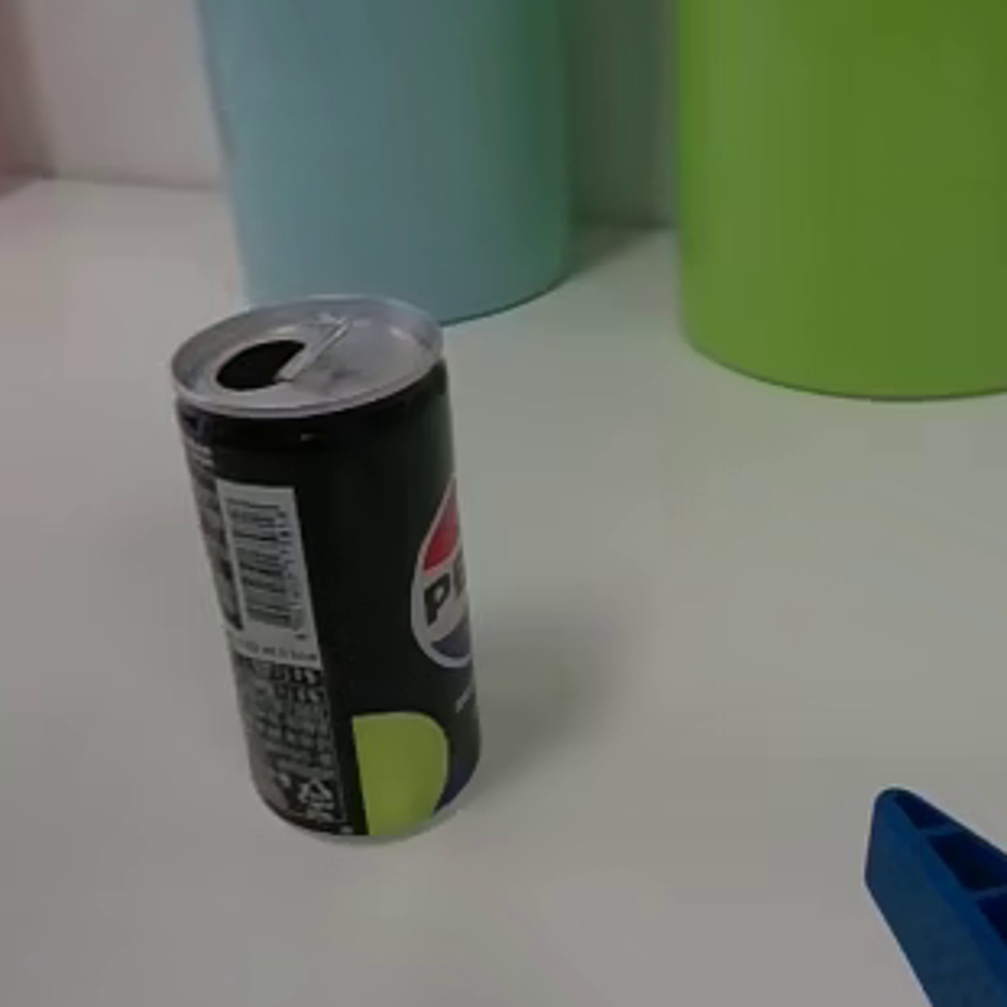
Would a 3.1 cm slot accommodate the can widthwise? No.
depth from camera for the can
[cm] Roughly 22.6 cm from the viewpoint.
